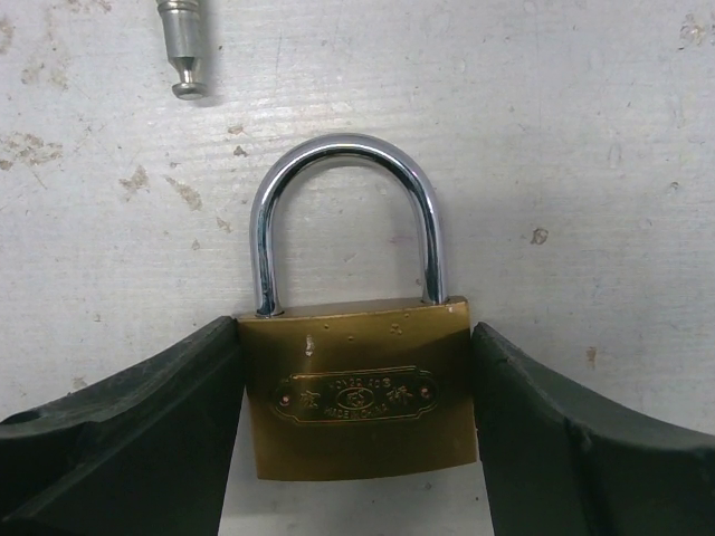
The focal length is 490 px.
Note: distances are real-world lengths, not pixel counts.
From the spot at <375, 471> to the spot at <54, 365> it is 4.3 inches.
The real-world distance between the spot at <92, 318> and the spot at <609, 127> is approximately 6.7 inches.
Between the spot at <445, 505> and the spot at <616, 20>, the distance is 6.3 inches.
